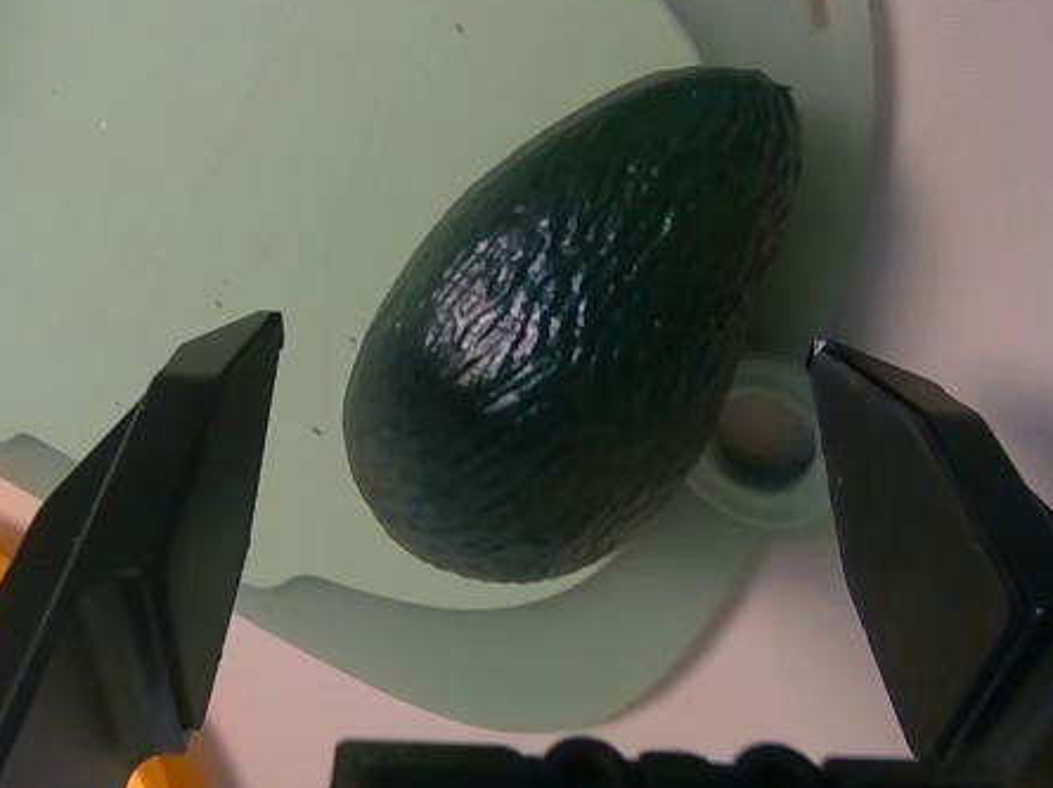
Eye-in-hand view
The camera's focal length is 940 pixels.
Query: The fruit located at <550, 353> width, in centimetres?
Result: 4.9 cm
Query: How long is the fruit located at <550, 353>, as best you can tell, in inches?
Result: 3.3 in
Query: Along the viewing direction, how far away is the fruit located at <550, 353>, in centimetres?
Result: 12.5 cm
